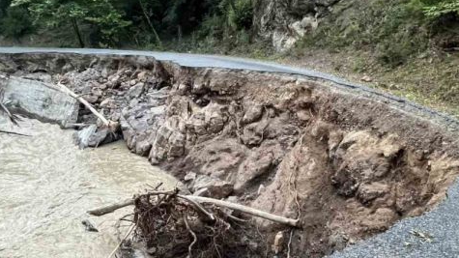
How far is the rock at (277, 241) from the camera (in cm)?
540.6
